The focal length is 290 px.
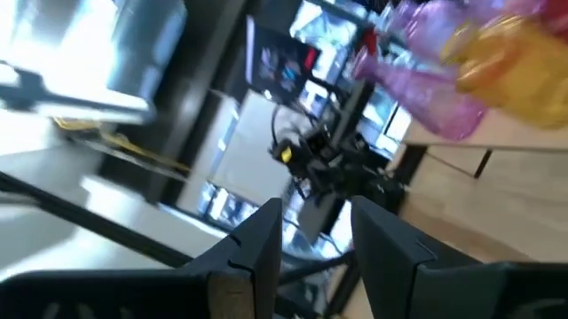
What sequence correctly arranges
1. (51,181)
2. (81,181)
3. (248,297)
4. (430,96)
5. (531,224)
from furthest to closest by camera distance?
(81,181) > (51,181) > (531,224) > (430,96) > (248,297)

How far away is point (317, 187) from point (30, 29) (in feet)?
9.093

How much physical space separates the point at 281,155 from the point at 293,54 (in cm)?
74.7

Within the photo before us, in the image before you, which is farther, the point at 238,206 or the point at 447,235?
the point at 238,206

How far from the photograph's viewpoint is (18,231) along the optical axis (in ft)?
8.542

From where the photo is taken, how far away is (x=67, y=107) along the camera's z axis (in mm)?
2289

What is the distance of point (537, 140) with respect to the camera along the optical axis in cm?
22.4

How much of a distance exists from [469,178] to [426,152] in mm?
200

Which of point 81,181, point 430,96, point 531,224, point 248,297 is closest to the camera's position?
point 248,297

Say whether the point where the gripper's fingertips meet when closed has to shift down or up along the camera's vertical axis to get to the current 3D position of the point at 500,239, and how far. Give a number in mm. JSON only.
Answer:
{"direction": "down", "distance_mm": 91}

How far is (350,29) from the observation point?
10.489 feet

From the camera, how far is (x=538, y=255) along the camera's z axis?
33.4 cm

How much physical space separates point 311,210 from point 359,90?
577 millimetres

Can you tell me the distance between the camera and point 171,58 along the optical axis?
347.1 cm

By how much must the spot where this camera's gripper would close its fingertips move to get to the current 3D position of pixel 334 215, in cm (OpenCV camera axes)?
(16.0, 19.6, 100.5)

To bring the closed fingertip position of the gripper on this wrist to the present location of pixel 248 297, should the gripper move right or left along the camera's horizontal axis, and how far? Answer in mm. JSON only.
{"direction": "left", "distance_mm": 18}

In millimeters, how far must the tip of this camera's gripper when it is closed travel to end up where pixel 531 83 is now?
189

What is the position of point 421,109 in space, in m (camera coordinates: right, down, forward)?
(0.151, -0.059, 0.331)

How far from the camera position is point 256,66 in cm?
141.8

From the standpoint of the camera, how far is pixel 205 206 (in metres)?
3.713

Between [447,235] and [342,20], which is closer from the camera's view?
[447,235]

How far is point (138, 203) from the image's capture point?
3.552 meters

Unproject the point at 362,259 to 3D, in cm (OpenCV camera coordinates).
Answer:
(2.3, 3.1, 9.1)

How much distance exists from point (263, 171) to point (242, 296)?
11.516ft

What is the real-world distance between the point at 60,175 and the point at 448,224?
12.590 feet

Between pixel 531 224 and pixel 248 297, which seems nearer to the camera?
pixel 248 297

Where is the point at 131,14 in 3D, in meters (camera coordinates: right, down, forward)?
(-1.567, -1.444, 2.822)
